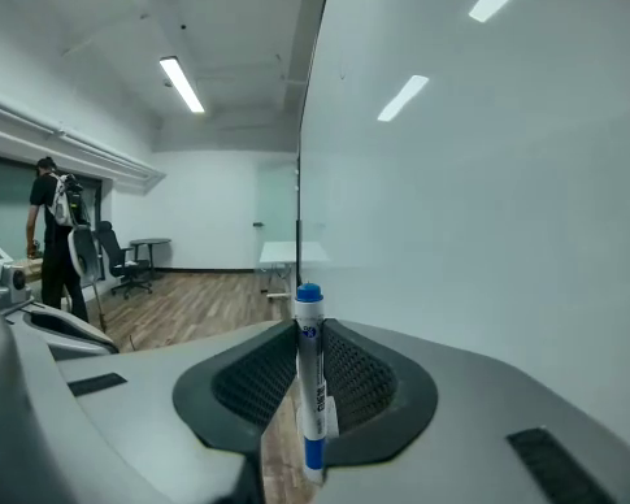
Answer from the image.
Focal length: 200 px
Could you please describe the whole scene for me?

A gripper with dark, textured pads is holding an upright white and blue marker beside a large, glossy white panel. Behind it is a bright room with a wood-look floor, white walls and a few pieces of furniture. On the left, a person in dark clothes stands facing away, wearing a backpack.

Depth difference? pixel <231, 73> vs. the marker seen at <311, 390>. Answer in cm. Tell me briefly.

Pixel <231, 73> sits 207.3 cm further back.

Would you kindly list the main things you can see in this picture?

I can see a marker, a gripper, a large white panel, a person with a backpack, an office chair, tables, and ceiling lights.

